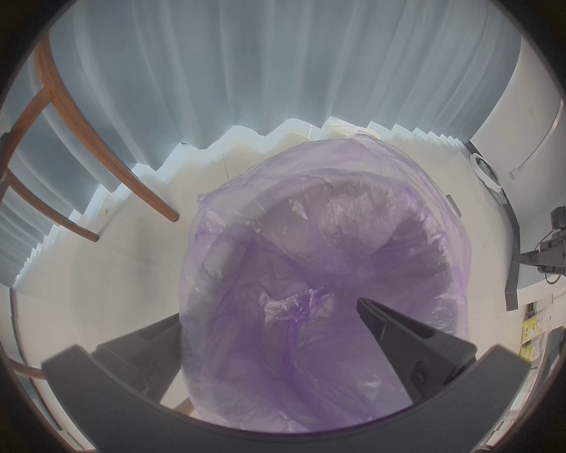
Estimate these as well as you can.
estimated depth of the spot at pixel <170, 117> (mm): 333
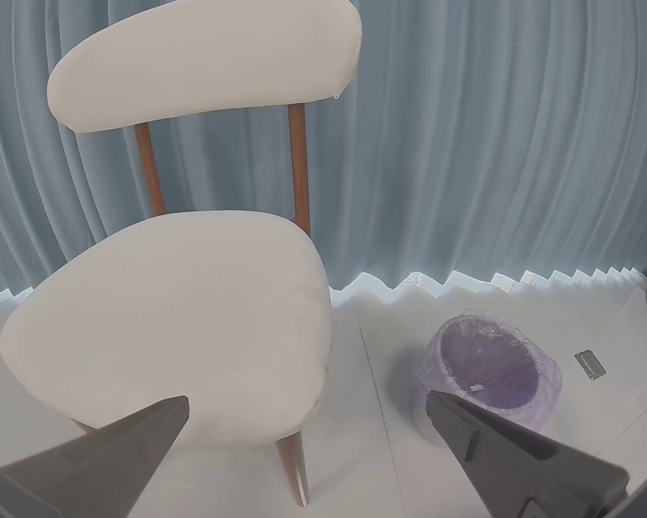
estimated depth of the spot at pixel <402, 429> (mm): 525
